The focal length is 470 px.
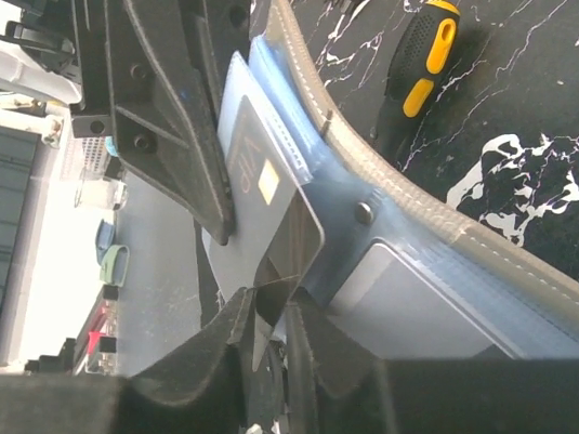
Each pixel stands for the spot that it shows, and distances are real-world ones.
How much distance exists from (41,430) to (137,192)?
0.94 m

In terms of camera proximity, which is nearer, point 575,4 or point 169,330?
point 575,4

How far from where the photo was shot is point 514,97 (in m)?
0.23

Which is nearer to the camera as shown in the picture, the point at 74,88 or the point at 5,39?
the point at 5,39

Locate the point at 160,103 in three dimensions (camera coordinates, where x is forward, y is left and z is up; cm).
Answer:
(18.8, 5.2, 4.5)

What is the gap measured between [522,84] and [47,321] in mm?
2478

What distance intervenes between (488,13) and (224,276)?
0.20 metres

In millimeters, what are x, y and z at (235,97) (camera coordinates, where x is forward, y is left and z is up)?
(143, 17, 36)

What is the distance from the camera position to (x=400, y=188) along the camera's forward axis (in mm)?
108

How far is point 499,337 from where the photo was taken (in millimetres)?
98

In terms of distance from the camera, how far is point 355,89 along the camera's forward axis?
35.0cm

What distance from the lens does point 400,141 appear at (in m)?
0.30

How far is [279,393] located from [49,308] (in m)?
2.30

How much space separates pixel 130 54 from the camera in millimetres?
183

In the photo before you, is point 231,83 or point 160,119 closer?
point 231,83

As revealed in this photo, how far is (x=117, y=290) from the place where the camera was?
2.951ft

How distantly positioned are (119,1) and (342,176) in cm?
11.9

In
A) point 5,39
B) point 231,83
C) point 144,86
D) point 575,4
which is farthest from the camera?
point 5,39

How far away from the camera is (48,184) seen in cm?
272.6

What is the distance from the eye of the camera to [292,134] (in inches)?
4.79

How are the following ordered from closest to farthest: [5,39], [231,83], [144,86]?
1. [231,83]
2. [144,86]
3. [5,39]

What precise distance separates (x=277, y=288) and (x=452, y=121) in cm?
17.2

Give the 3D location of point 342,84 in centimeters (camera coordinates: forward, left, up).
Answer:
(36.7, -4.0, 10.2)
